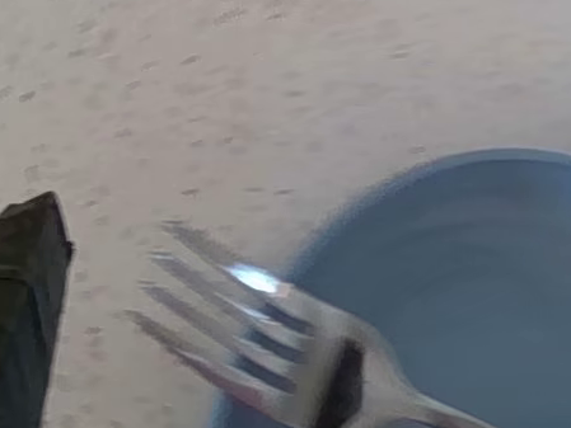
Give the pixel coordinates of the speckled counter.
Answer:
[96,6]

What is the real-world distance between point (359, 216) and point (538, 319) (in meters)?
0.064

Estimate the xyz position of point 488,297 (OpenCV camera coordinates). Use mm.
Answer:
(56, 23, 228)

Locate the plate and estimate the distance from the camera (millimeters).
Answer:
(502,287), 230 millimeters

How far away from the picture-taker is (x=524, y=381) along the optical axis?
228 mm

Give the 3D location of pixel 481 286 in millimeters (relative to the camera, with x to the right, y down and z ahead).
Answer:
(53, 20, 227)

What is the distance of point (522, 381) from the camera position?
22.7cm

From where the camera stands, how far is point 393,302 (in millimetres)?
213

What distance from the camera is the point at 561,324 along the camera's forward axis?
0.236 metres

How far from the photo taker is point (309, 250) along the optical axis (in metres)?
0.205

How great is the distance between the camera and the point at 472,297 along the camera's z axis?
22.5 centimetres

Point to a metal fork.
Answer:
[286,356]

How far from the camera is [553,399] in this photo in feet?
0.757

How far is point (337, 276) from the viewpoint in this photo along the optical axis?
206mm

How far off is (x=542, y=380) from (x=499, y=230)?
4.4 centimetres
